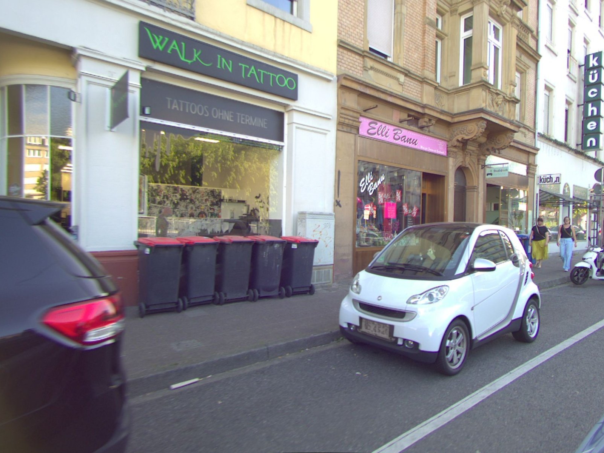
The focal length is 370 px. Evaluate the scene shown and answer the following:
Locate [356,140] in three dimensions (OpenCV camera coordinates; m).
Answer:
(1.27, -1.93, 8.68)

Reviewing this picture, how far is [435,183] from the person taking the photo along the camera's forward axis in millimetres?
11332

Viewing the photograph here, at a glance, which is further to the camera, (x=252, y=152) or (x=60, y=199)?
(x=252, y=152)

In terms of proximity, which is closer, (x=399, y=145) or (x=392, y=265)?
(x=392, y=265)

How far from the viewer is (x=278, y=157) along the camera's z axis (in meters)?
8.01

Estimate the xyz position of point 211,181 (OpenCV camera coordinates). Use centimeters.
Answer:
(-287, -138, 1200)

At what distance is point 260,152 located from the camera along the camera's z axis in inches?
399

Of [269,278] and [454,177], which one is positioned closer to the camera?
[269,278]

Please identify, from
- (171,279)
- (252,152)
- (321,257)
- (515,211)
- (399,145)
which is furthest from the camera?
(515,211)

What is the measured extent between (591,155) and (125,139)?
2366 cm

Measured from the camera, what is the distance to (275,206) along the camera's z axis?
8100 mm

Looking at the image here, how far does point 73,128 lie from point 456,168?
33.0 feet

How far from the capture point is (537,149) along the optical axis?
15008 millimetres

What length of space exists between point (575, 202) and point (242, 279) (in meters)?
19.6

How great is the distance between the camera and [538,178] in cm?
1524

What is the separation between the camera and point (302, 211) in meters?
7.60

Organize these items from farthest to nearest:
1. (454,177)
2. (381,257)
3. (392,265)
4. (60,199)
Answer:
(454,177)
(381,257)
(392,265)
(60,199)

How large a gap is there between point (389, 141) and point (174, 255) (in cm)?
614

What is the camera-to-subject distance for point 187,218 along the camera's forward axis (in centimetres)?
972

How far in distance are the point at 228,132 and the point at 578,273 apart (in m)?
10.5

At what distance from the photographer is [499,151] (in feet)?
42.9

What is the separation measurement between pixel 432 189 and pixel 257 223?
18.1 ft

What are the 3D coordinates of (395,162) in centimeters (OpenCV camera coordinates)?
(239, -159, 951)
